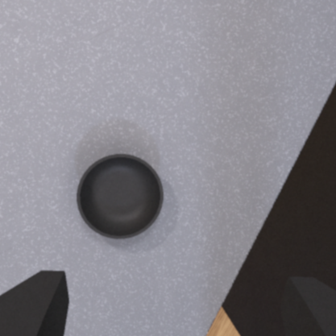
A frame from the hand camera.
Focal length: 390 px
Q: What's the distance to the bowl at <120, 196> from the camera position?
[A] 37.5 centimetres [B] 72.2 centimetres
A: [A] 37.5 centimetres
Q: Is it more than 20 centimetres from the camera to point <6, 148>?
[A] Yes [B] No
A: [A] Yes
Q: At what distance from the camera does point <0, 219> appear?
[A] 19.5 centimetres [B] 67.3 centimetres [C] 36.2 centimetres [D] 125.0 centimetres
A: [C] 36.2 centimetres
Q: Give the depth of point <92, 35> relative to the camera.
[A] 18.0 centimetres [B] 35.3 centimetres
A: [B] 35.3 centimetres
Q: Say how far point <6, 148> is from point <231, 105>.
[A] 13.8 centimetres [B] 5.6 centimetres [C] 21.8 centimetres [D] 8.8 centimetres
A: [C] 21.8 centimetres
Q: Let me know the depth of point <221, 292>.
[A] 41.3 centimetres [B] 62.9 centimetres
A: [A] 41.3 centimetres
